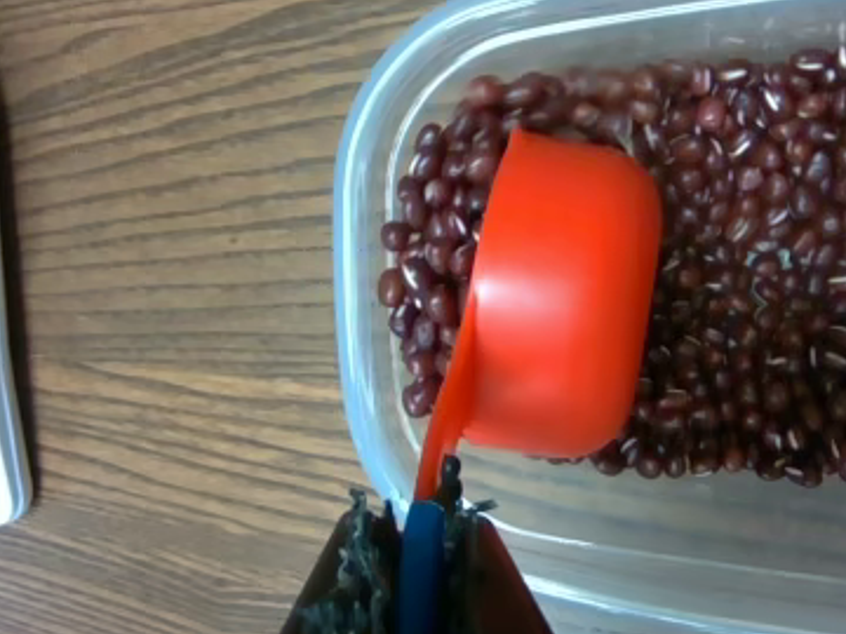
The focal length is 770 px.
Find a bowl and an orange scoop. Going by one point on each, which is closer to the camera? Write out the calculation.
Bowl: at (840, 571), depth ≈ 18.9 cm
Orange scoop: at (536, 388), depth ≈ 13.4 cm
Compare the depths: 13.4 < 18.9
Closer: orange scoop
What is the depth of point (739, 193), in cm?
16.3
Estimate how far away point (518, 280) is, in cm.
13.1
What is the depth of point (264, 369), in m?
0.250
